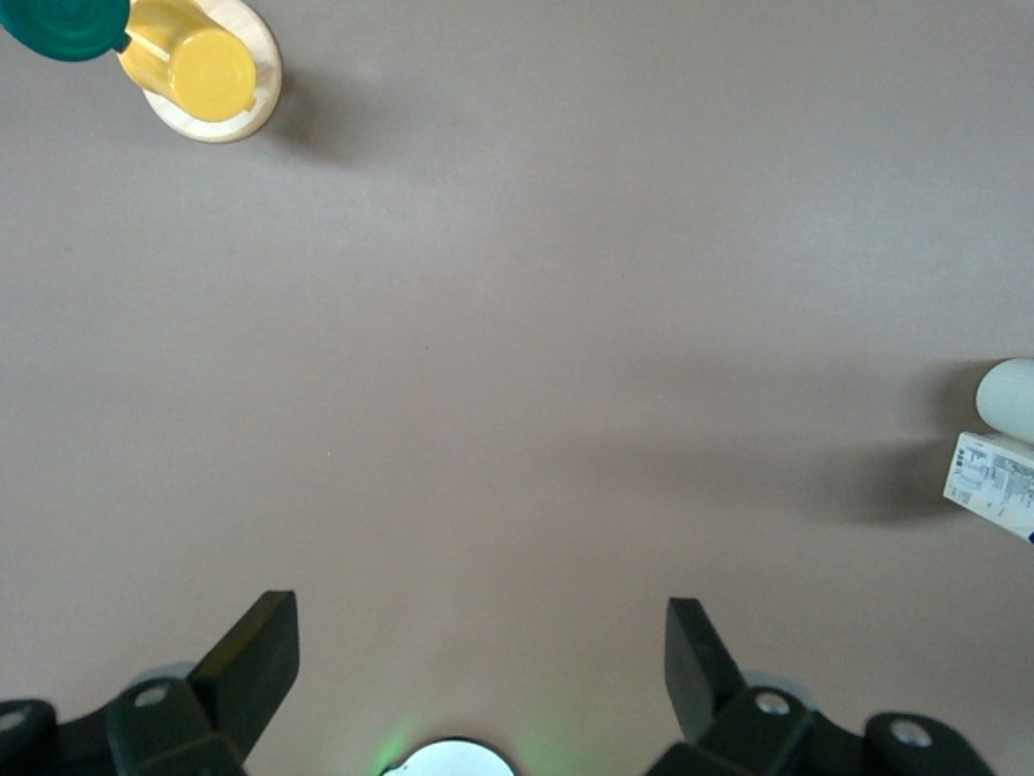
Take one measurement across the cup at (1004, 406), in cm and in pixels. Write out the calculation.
Real size ~ 7.4 cm
Edge pixels: (1004, 361), (1004, 434)
Apparent size = 434 - 361 = 73 px
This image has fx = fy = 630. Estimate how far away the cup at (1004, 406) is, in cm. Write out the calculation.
Distance = focal length * real size / apparent size = 630 * 7.4 / 73 = 63.9 cm
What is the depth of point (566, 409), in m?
0.642
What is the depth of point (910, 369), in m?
0.627
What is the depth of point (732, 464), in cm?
65.0
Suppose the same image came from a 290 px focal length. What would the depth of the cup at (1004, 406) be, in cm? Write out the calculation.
Distance = focal length * real size / apparent size = 290 * 7.4 / 73 = 29.4 cm
